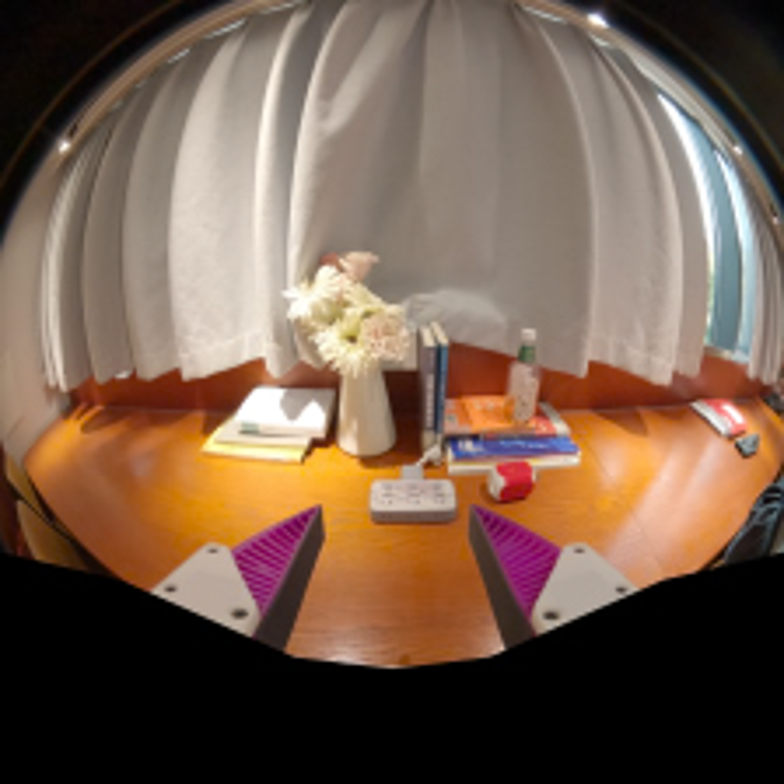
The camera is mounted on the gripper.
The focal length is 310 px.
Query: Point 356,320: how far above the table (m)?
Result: 0.293
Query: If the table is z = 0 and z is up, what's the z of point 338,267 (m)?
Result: 0.380
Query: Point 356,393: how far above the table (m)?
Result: 0.139
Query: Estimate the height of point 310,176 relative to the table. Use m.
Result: 0.564
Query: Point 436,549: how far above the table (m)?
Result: 0.000
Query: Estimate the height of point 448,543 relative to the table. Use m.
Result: 0.000
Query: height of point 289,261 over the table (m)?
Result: 0.403
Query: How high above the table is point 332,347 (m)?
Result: 0.257
